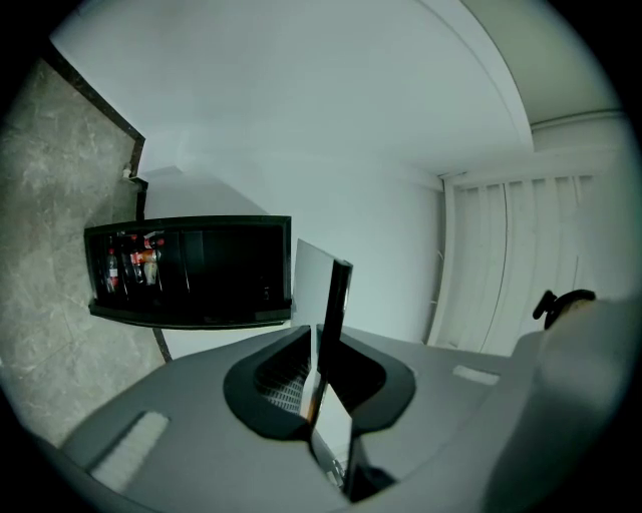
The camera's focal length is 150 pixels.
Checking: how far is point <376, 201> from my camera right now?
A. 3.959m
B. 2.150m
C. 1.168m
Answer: C
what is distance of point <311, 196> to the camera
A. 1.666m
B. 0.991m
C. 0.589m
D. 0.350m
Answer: B
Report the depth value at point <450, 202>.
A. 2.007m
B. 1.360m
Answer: B
